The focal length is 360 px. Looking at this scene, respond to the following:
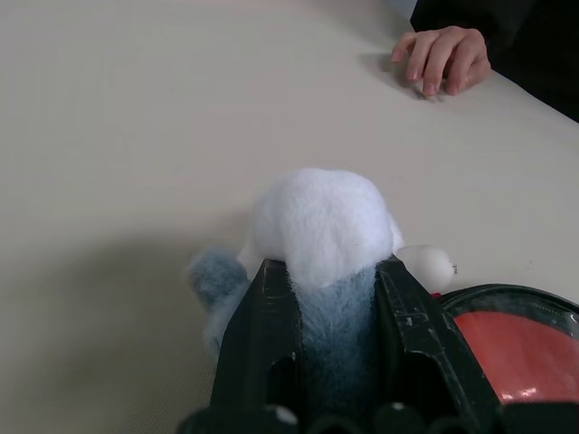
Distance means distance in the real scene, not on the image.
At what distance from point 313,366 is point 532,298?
0.442 ft

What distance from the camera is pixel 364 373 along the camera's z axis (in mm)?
68

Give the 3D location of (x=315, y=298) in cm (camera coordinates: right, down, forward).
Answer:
(0.5, 1.6, 7.0)

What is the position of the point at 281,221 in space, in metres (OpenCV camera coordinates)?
(-0.001, 0.001, 0.080)

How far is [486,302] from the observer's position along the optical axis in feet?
0.49

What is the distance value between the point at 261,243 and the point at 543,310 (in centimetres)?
14.2

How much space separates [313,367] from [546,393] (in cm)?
12.6

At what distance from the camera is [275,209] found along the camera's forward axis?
0.273ft

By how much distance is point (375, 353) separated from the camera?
69mm

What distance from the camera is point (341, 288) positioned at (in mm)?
70

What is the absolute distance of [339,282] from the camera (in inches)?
2.78

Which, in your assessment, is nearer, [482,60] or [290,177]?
[290,177]

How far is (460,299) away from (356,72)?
0.27 metres

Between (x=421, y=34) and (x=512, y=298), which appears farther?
(x=421, y=34)

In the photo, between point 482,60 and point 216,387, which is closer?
point 216,387

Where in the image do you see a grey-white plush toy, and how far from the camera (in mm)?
[321, 217], 76 mm

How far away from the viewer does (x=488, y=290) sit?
0.498 feet

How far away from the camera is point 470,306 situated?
0.480 feet
